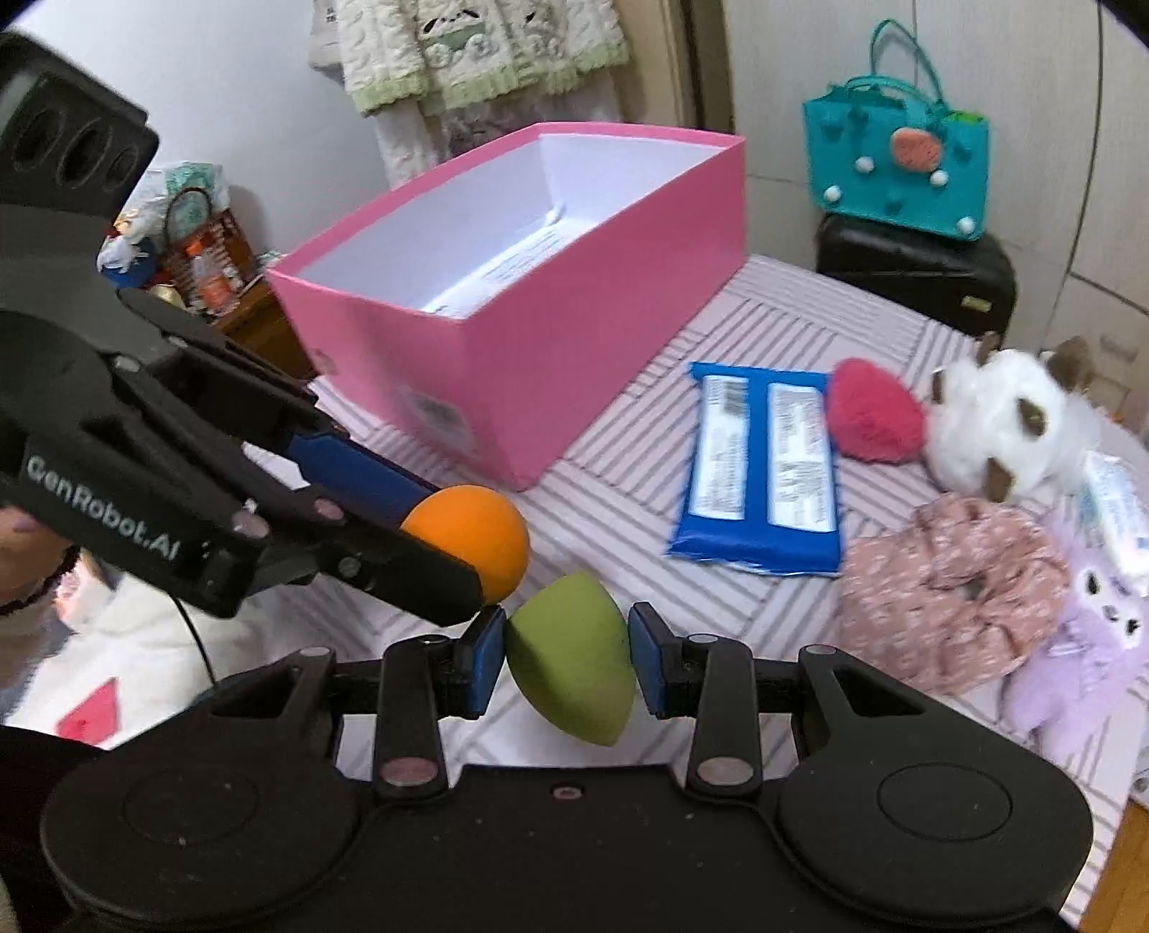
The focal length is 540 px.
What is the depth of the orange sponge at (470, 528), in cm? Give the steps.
Real size ≈ 3.7 cm
Edges: (433, 494), (523, 576)
Apparent size = sqrt((523 - 433)^2 + (576 - 494)^2) = 122 px
Distance from the camera = focal length * real size / apparent size = 540 * 3.7 / 122 = 16.4 cm
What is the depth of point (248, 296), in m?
0.94
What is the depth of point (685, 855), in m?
0.04
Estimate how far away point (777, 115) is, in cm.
74.3
